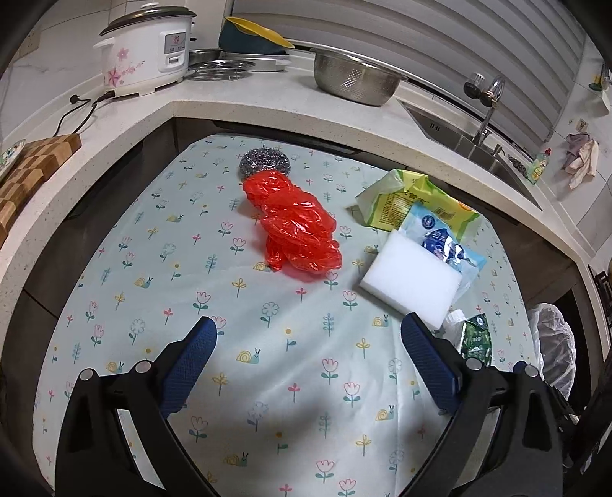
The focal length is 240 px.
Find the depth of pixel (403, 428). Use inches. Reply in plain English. The range from the camera to pixel (403, 428) is 6.3 inches.
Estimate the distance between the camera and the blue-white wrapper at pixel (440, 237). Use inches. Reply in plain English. Along the camera's viewing axis, the blue-white wrapper at pixel (440, 237) is 10.4 inches out.
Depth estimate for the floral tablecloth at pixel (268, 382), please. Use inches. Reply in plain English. The camera is separated from the floral tablecloth at pixel (268, 382) by 6.9 inches.
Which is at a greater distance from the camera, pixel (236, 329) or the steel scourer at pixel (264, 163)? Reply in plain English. When pixel (236, 329) and the steel scourer at pixel (264, 163) are compared by camera distance, the farther is the steel scourer at pixel (264, 163).
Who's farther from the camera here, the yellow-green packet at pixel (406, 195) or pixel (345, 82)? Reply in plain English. Of the pair the yellow-green packet at pixel (406, 195) and pixel (345, 82), the one farther out is pixel (345, 82).
